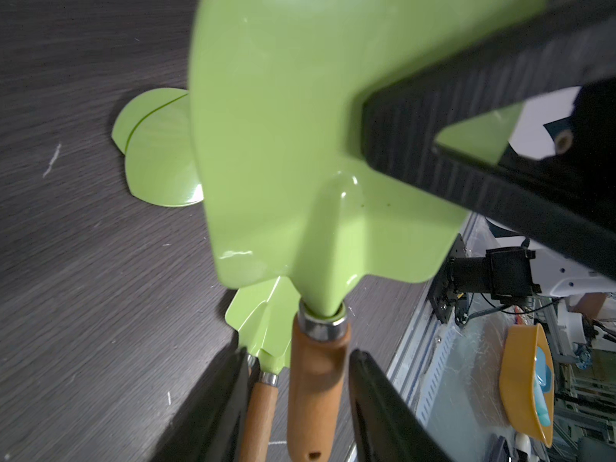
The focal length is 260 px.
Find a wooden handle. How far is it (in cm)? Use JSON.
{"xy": [306, 371], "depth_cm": 7.9}
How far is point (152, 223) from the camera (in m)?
0.20
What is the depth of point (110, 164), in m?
0.18
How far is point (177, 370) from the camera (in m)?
0.19
